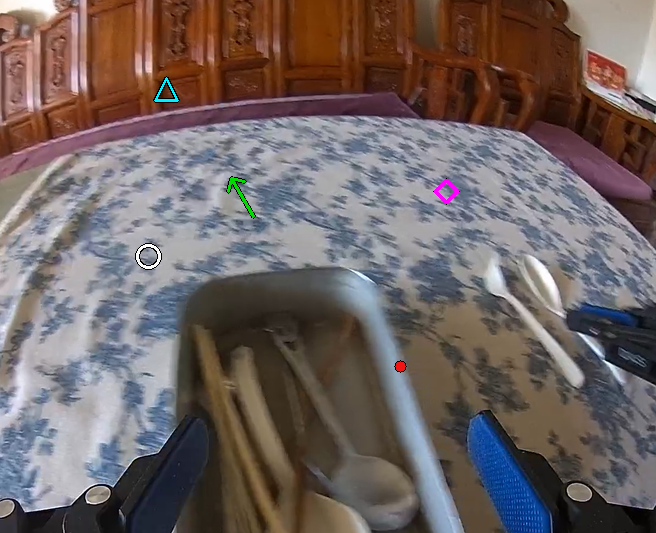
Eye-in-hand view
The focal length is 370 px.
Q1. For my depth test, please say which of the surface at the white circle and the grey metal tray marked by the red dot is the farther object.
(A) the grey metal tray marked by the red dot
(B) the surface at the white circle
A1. B

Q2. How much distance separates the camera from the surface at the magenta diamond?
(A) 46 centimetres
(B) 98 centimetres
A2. A

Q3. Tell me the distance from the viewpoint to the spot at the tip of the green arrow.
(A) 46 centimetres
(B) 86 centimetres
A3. A

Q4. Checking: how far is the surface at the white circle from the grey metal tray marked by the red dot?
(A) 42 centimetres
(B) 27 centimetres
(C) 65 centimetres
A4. B

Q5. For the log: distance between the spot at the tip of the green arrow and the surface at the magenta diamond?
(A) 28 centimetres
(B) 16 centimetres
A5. A

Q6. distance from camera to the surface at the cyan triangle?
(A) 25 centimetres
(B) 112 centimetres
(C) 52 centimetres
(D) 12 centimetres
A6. B

